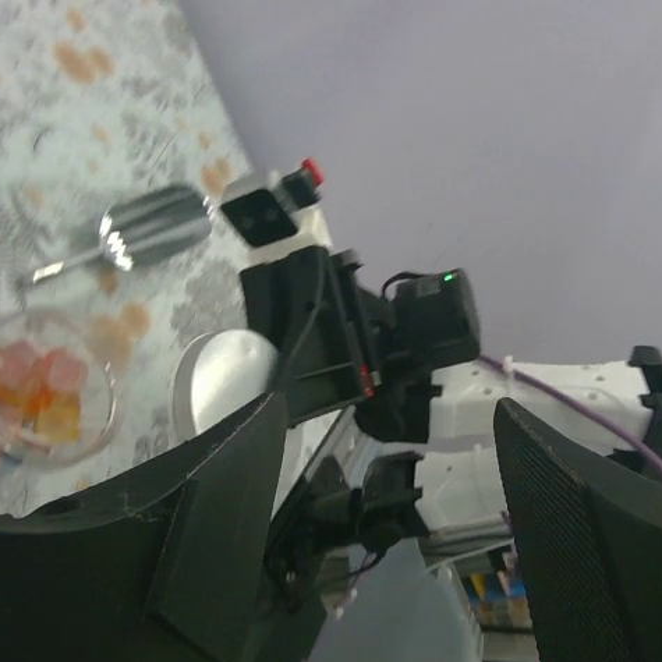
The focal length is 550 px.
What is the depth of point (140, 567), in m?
0.066
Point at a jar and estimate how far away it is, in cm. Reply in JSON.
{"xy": [36, 383], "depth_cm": 30.4}
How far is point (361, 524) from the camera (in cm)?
56.1
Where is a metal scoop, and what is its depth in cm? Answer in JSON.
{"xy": [142, 230], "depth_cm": 45.9}
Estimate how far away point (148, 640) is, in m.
0.072
